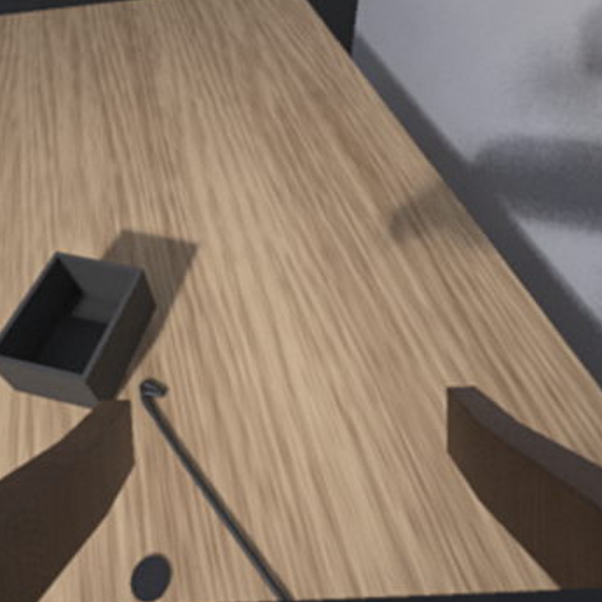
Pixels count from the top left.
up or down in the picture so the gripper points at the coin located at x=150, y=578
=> down
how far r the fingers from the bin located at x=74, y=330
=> approx. 0.317 metres
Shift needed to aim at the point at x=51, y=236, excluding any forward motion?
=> left: 0.234 metres, up: 0.037 metres
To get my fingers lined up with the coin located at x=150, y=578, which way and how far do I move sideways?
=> left: 0.085 metres
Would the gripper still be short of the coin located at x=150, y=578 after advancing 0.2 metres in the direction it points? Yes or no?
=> no
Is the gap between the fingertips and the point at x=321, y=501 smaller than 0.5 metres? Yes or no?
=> yes
